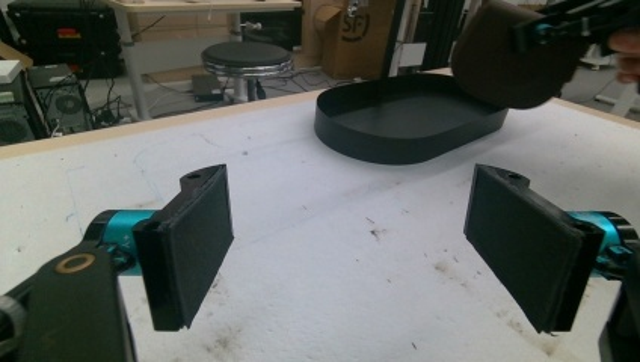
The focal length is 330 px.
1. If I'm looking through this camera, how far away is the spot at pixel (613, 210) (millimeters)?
about 292 mm
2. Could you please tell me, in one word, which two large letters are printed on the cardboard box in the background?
SF
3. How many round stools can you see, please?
One stool
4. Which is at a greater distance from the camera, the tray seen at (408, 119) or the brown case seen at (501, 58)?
the tray
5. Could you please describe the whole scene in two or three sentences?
A white work surface with some smudges and specks holds a black, oval-shaped open tray, with a brown rounded object held above its right end. Two black gripper jaws with teal fittings are in the foreground. Behind the table are a round stool, a desk, computer equipment and a cardboard box.
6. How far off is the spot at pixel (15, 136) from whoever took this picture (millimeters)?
about 1084 mm
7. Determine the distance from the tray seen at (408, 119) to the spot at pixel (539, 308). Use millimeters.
about 378 mm
